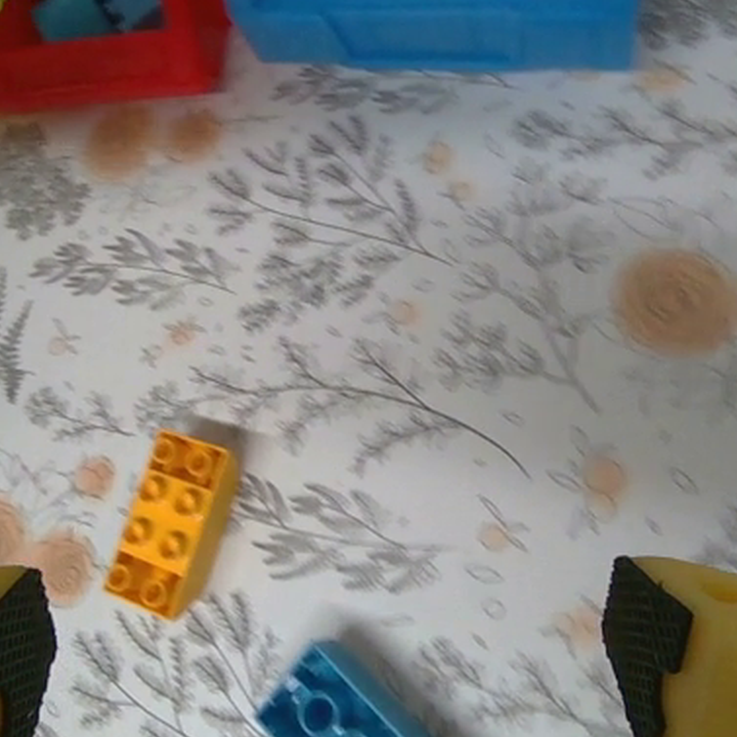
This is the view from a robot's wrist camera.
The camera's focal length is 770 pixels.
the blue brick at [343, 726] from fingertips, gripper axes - right 0.7cm / down 14.5cm / forward 8.8cm
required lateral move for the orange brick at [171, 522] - left
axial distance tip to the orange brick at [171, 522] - 15.0cm
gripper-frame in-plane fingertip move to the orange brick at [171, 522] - left 5.4cm / down 11.8cm
